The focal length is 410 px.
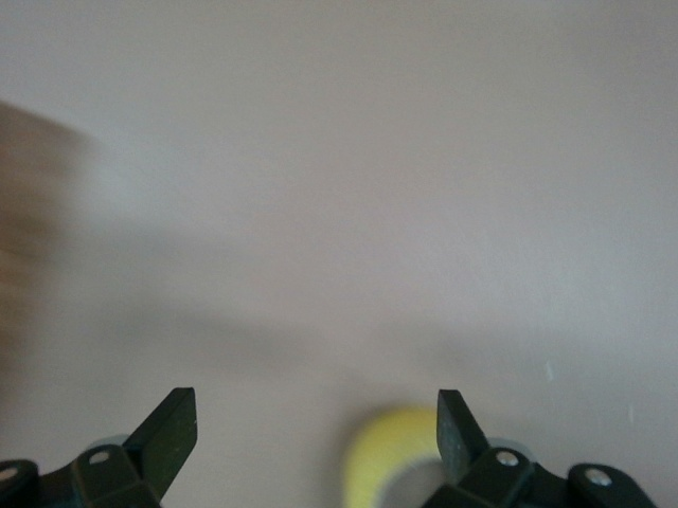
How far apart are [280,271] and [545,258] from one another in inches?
8.00

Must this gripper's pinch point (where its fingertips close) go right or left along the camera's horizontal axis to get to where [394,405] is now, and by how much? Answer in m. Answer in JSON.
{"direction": "right", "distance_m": 0.050}

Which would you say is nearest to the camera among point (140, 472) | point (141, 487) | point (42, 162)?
point (141, 487)

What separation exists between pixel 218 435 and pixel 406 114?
0.922 ft

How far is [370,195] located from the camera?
31.2 centimetres

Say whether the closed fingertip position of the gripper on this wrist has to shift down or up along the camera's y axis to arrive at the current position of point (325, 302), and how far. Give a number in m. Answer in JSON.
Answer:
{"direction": "up", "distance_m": 0.029}

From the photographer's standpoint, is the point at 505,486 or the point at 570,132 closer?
the point at 505,486

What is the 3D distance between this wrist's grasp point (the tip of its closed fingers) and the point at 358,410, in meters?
0.16

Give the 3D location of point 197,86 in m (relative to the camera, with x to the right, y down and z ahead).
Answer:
(-0.110, -0.130, 0.309)

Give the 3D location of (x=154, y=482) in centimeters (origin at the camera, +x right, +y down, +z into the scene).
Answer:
(-5.4, 6.5, 11.8)

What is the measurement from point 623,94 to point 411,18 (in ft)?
0.58

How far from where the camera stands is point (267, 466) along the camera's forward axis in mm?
307

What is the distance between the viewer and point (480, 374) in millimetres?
312

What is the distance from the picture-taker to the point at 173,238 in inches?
12.06

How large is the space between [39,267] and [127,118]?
128mm

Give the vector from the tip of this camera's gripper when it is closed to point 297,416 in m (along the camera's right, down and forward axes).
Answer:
(-0.024, 0.057, 0.144)

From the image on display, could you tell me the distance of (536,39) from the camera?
317mm

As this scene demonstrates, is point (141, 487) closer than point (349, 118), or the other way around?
point (141, 487)

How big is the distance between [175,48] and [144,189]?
4.35 inches

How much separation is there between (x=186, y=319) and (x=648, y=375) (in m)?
0.36

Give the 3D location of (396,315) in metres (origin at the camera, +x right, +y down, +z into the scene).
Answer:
(0.041, 0.043, 0.311)

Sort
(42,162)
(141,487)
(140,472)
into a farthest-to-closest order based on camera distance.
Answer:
1. (42,162)
2. (140,472)
3. (141,487)

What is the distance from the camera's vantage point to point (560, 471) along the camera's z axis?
0.31 meters

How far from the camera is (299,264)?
30.9 cm

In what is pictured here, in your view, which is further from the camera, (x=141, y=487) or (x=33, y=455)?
(x=33, y=455)

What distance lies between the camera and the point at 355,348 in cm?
31.0

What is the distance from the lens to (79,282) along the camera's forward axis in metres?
0.30
